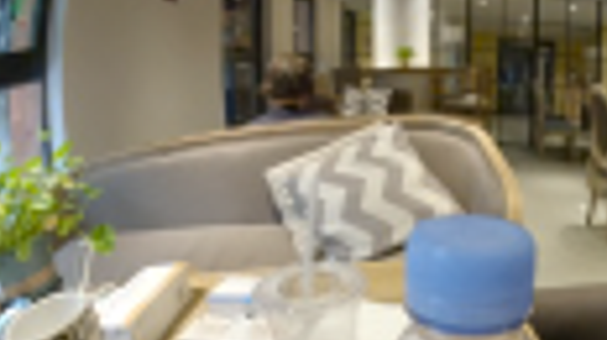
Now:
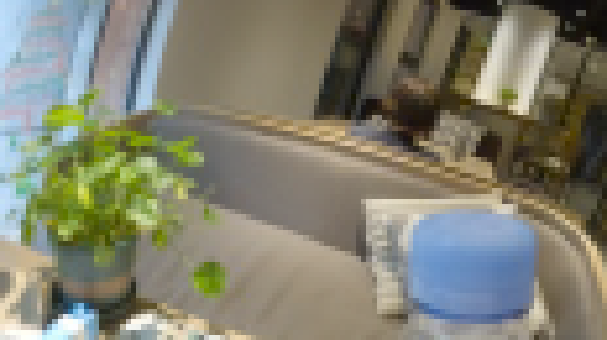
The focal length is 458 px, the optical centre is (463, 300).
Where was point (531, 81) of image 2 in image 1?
[422, 32]
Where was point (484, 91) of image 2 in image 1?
[382, 58]
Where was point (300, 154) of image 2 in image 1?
[199, 156]
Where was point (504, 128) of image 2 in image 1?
[412, 83]
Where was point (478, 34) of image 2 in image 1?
[361, 9]
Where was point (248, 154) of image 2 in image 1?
[157, 176]
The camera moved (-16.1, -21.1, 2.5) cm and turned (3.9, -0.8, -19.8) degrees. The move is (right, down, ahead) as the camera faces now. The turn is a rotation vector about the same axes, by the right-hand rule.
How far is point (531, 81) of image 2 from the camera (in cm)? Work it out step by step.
Match in image 1: (422, 32)
Lens distortion: too large to triangulate
Estimated depth: about 464.4 cm
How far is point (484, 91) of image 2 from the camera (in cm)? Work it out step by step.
Match in image 1: (382, 58)
Lens distortion: too large to triangulate
Estimated depth: about 471.3 cm
